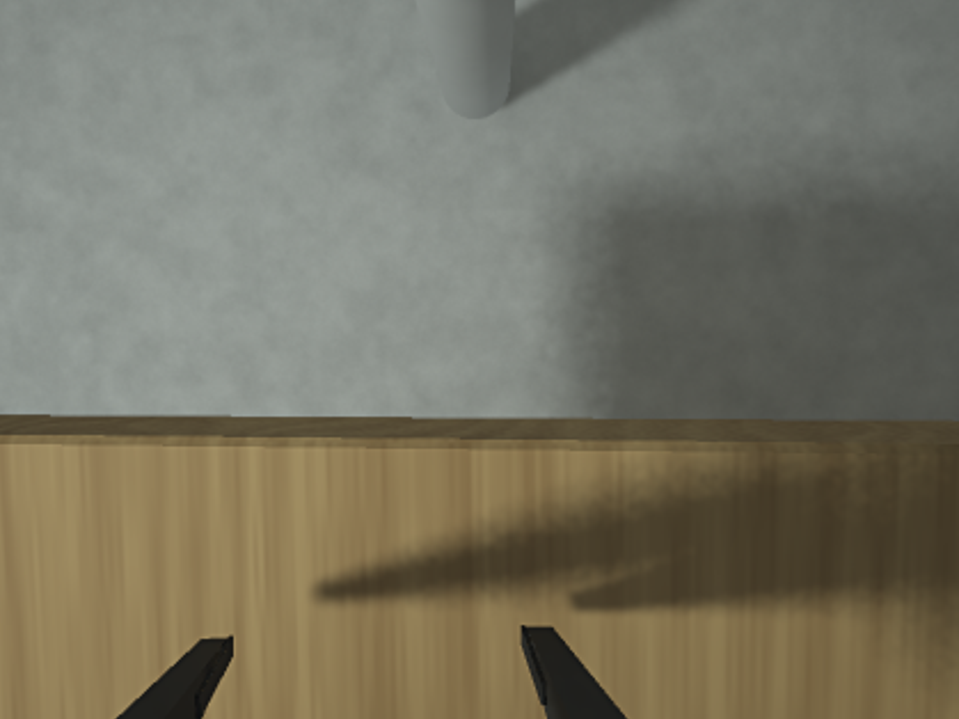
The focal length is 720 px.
[request] Left or right of the gripper: the spot at pixel [51, 527]?
[reply] left
[request] Project the fingertip-to-spot at pixel [51, 527] vector onto the approach axis: how long is it?
[reply] roughly 1.0 inches
[request] In the wrist cam, what up/down offset separates the end effector's pointing axis from the spot at pixel [51, 527]?
[reply] up 0.7 inches
